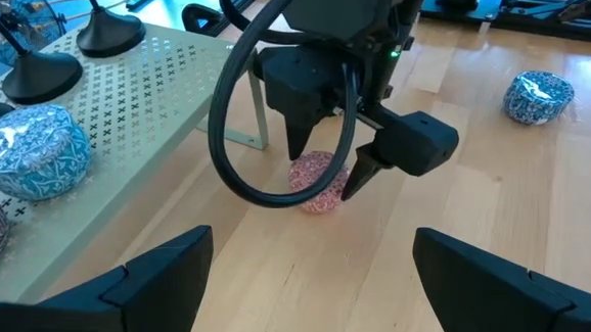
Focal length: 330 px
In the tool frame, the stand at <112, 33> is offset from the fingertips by 175 mm left, 84 mm up and 254 mm forward.
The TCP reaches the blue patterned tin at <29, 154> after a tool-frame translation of 160 mm left, 5 mm up and 92 mm forward.
